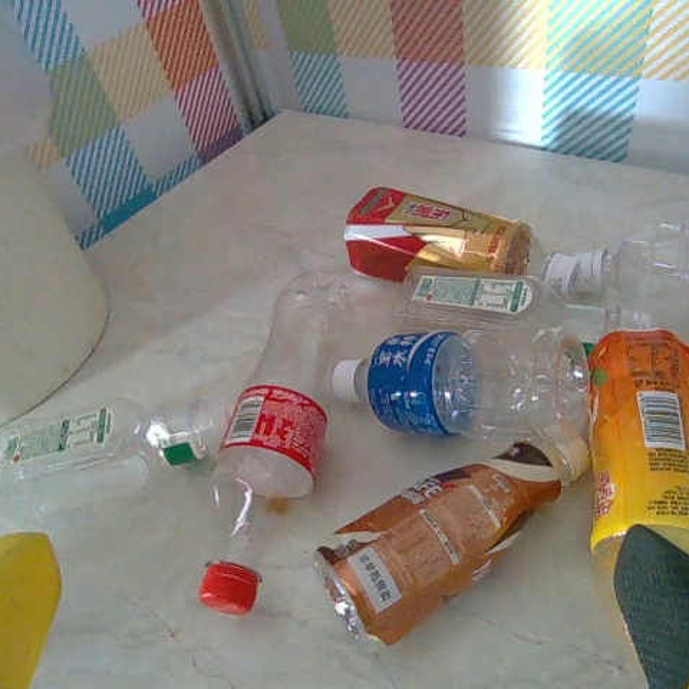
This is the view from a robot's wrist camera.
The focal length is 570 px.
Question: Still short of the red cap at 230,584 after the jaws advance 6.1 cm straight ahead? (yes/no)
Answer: yes

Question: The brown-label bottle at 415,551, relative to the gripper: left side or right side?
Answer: right

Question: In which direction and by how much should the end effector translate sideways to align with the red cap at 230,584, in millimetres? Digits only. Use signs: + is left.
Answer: 53

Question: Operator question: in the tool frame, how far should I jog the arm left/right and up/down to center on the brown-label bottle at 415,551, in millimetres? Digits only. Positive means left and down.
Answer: (-40, 133)

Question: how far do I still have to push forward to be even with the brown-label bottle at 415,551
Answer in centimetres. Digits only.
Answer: 12.9

